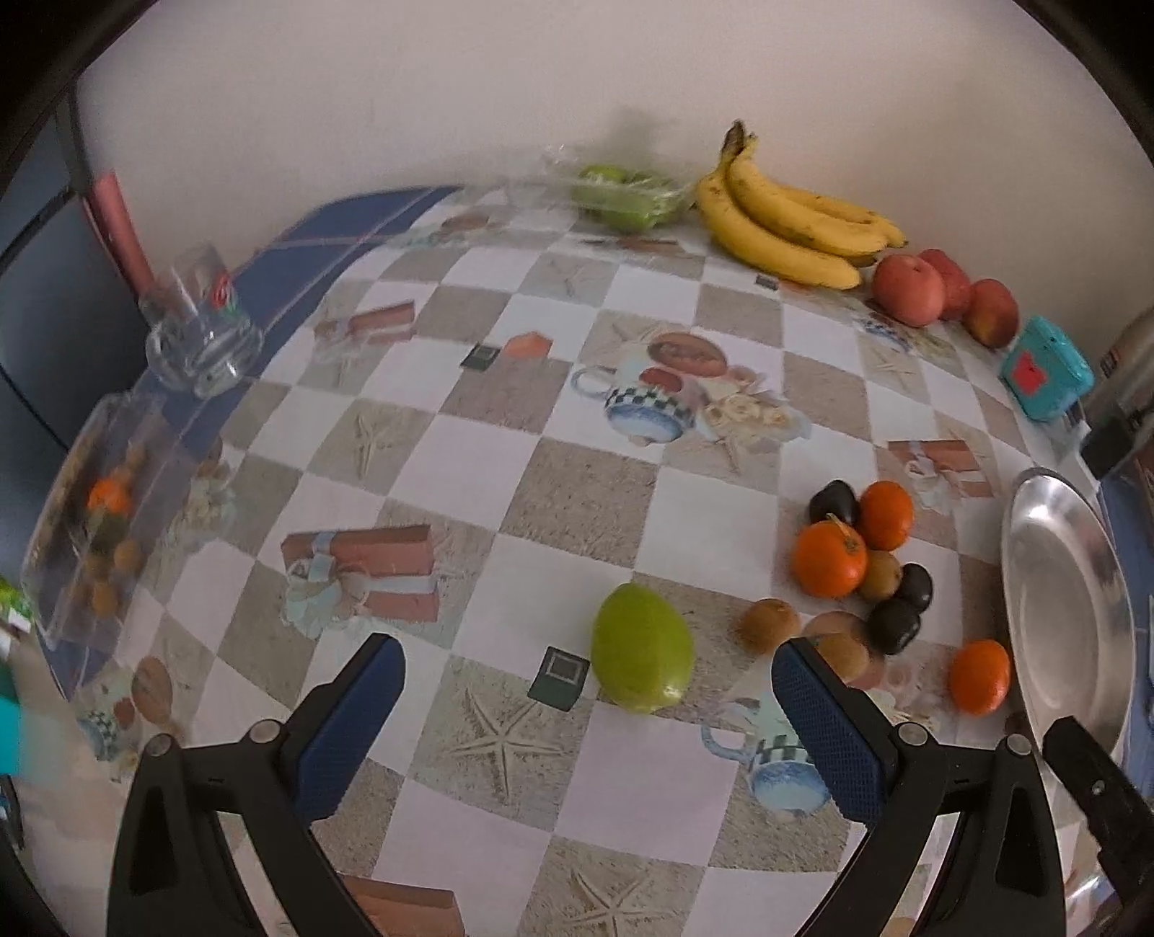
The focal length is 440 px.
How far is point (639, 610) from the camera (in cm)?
16.0
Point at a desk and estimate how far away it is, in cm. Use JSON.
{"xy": [505, 505], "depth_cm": 21.7}
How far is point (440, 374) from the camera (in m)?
0.263
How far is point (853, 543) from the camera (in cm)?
17.3
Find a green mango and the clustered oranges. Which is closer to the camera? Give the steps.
Green mango: pixel (640, 649), depth ~ 14.9 cm
Clustered oranges: pixel (830, 559), depth ~ 17.2 cm
Comparison: 14.9 < 17.2
Answer: green mango
